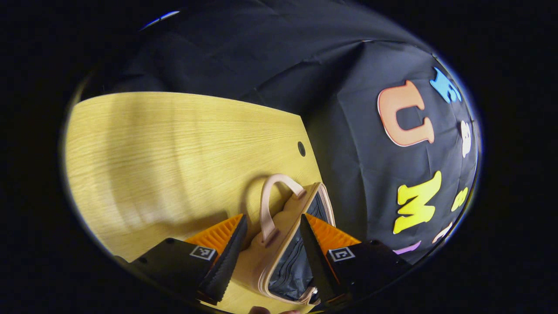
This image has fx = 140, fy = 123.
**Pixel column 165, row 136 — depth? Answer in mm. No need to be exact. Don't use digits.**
Ninety-two millimetres

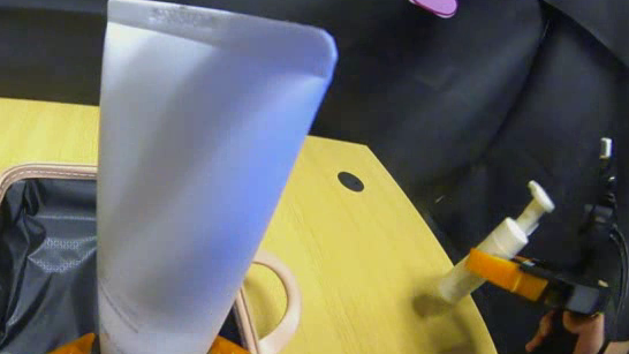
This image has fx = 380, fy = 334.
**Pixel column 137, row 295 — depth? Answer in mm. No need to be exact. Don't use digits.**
Seventy-one millimetres

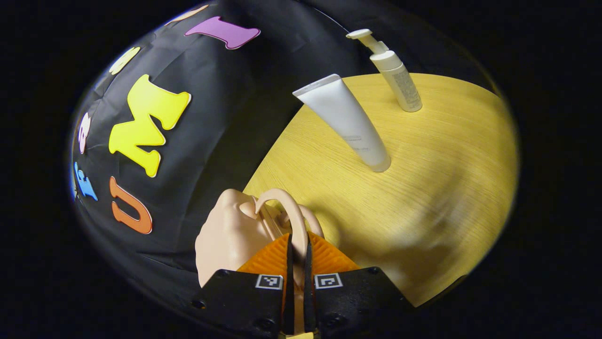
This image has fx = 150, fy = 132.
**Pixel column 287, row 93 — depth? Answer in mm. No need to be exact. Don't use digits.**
Four hundred ninety-seven millimetres

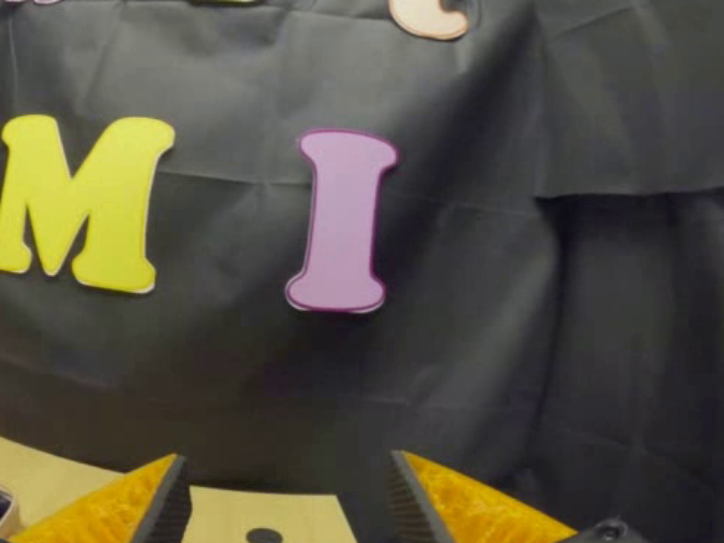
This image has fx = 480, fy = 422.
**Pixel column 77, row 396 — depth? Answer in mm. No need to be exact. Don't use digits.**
Six hundred eighty-five millimetres

